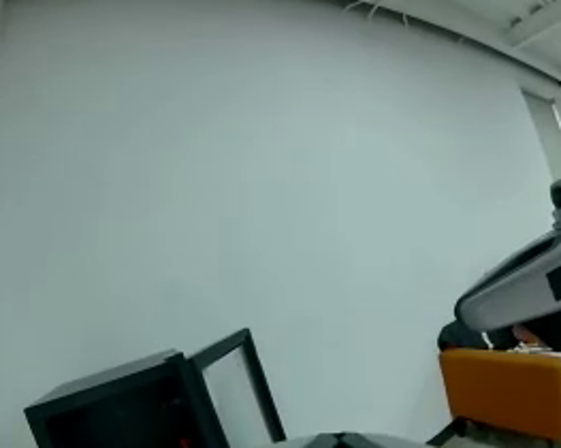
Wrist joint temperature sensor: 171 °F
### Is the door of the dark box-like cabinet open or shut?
Open

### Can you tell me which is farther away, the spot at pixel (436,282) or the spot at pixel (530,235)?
the spot at pixel (530,235)

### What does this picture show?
It shows a tilted view of a large pale wall with a dark box-like cabinet at the lower left and an orange object and grey equipment at the right.

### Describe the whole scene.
A plain, pale wall fills most of the tilted view, with part of a white ceiling at the upper right. A dark box-like cabinet with a framed door stands at the lower left. On the right are a grey piece of equipment and an orange object with dark items above it.

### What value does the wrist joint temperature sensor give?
The wrist joint temperature sensor reads 171 °F.

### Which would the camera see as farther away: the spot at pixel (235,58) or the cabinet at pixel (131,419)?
the spot at pixel (235,58)

